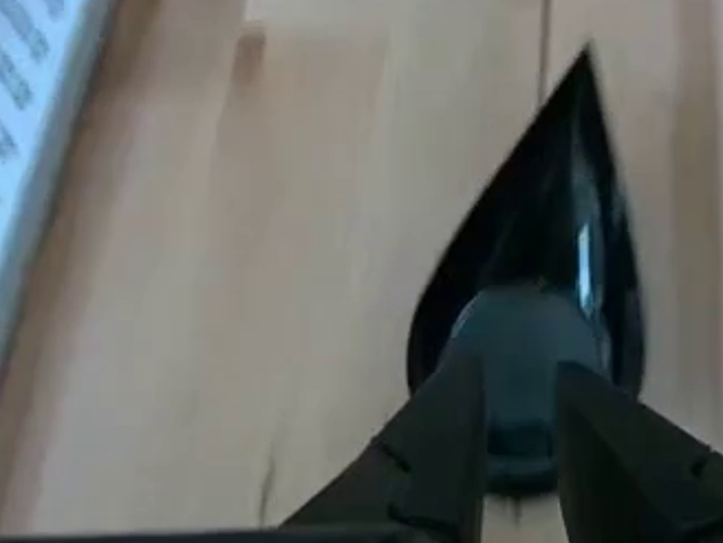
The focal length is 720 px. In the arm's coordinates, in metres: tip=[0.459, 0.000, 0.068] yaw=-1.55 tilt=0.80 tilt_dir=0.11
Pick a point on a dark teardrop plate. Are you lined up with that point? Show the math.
Dark teardrop plate: pixel (532, 303)
Where the gripper would land if lowered straight down: (526, 442)
Error right in the picture: about 0.003 m
Error up in the picture: about 0.027 m
Picture right, in the arm's axes = (cos(yaw), sin(yaw)) = (cos(-1.55), sin(-1.55)) = (0.021, -1.000)
Picture up, in the arm's axes = (-sin(yaw), cos(yaw)) = (1.000, 0.021)
Move = error right * picture right + error up * picture up = 0.003 * (0.021, -1.000) + 0.027 * (1.000, 0.021) = (0.027, -0.002) m
New position = tip + move = (0.459, 0.000) + (0.027, -0.002) = (0.486, -0.002) m
Length of the move = sqrt(0.027^2 + (-0.002)^2) = 0.027 m
Lined up (within 0.02 m)? 0.027 >= 0.02, so no
